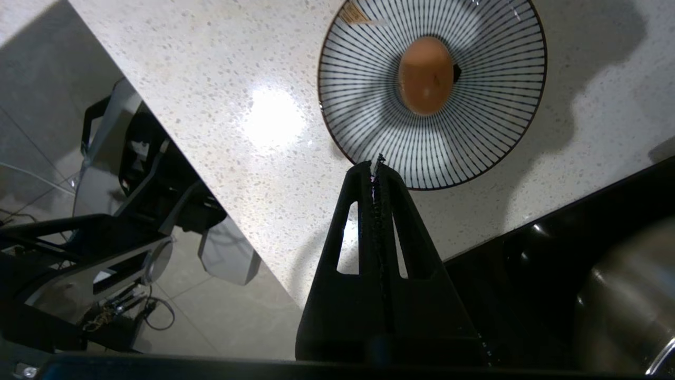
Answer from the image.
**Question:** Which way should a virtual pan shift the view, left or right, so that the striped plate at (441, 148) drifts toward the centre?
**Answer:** right

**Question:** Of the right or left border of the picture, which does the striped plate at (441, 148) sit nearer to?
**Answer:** right

